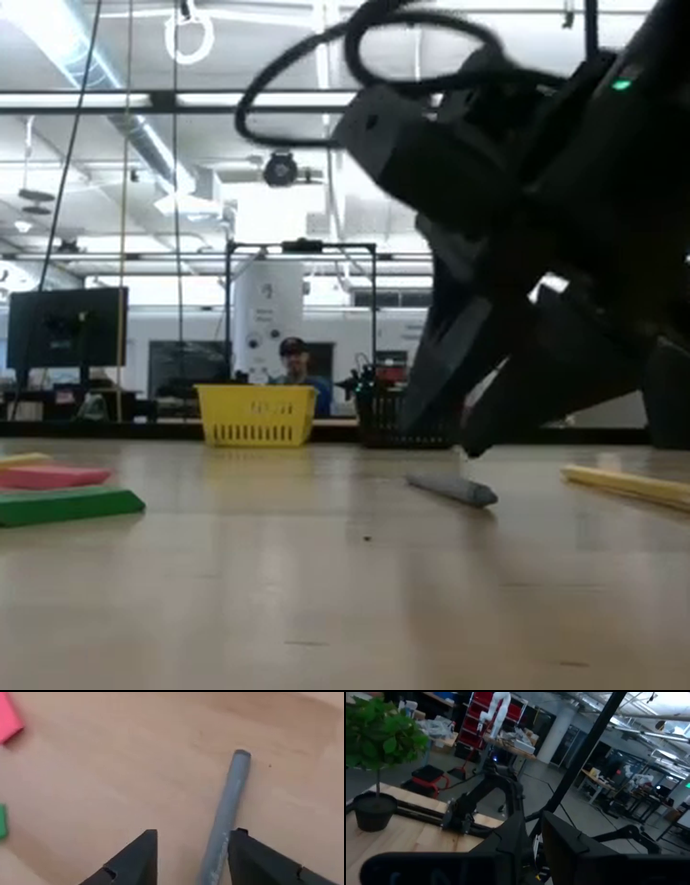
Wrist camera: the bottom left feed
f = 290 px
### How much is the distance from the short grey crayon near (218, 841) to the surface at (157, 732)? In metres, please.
0.066 m.

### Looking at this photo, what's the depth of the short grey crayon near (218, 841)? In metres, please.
0.126 m.

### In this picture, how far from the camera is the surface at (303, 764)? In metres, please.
0.129 m.

